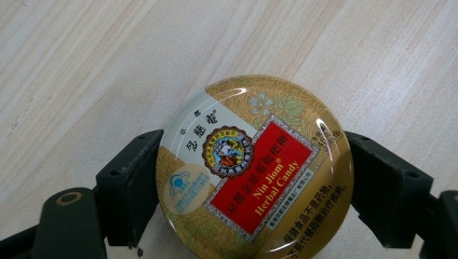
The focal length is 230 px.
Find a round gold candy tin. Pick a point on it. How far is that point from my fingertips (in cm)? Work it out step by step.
Where the fingertips would meet: pixel (250, 143), depth ~ 11.2 cm
Round gold candy tin: pixel (255, 172), depth ~ 8.2 cm
Ahead = object depth - fingertip depth = 8.2 - 11.2 = -3.0 cm
Right of the fingertips ~ -0.1 cm
Down from the fingertips ~ 0.8 cm
Straight-line distance = sqrt(ahead**2 + right**2 + down**2) = sqrt((-3.0)**2 + (-0.1)**2 + 0.8**2) = 3.1 cm
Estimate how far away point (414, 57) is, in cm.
10.8
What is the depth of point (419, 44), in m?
0.11
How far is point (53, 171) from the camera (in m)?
0.11
